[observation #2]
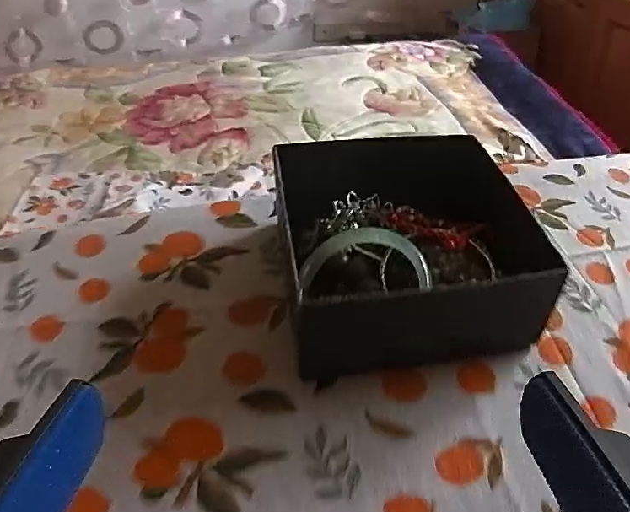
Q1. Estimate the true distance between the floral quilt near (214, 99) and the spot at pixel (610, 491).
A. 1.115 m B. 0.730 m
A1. A

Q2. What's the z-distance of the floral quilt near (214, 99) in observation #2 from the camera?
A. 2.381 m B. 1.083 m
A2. B

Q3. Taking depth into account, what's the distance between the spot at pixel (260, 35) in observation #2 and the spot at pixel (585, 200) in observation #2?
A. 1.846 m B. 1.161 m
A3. A

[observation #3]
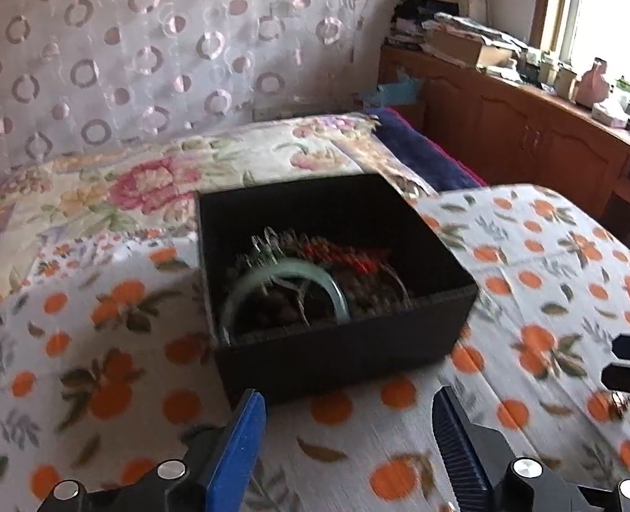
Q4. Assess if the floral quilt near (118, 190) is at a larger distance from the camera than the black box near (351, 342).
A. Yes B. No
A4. A

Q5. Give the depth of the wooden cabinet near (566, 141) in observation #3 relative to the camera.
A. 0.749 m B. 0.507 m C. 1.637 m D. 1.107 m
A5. D

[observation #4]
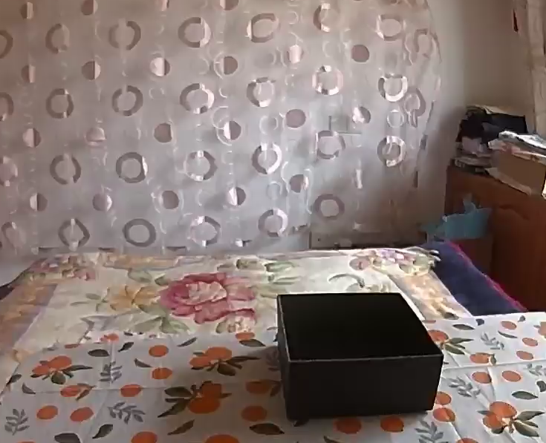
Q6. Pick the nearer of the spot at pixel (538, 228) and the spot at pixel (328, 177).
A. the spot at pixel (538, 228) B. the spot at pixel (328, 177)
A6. A

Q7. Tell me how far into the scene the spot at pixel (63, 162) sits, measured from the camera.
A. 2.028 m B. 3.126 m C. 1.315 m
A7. A

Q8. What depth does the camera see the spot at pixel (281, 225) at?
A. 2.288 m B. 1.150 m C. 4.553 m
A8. A

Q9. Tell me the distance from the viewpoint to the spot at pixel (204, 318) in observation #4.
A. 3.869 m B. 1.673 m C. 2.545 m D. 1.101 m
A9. D

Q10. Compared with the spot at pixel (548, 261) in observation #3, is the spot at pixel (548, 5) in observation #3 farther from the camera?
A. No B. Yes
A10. B

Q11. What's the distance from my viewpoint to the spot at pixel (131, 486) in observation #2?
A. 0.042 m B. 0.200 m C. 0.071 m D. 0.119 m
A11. B

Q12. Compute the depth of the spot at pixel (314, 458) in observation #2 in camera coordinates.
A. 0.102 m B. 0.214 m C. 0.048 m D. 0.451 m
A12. B

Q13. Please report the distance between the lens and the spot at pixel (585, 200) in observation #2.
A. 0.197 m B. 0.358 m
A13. B

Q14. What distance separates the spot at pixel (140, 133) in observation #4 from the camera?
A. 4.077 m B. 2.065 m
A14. B

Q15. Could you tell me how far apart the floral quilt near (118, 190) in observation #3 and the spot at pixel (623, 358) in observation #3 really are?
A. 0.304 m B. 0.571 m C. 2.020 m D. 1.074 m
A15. D

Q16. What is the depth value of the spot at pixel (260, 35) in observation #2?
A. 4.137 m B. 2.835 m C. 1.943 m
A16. C

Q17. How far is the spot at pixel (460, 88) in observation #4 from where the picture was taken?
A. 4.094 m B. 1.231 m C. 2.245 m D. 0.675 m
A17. C

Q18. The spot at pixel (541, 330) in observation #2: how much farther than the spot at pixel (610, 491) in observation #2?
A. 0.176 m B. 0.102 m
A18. A

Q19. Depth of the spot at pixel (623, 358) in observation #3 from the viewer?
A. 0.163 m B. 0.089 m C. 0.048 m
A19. A

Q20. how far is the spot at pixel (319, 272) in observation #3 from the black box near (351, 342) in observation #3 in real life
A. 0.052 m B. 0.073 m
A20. A

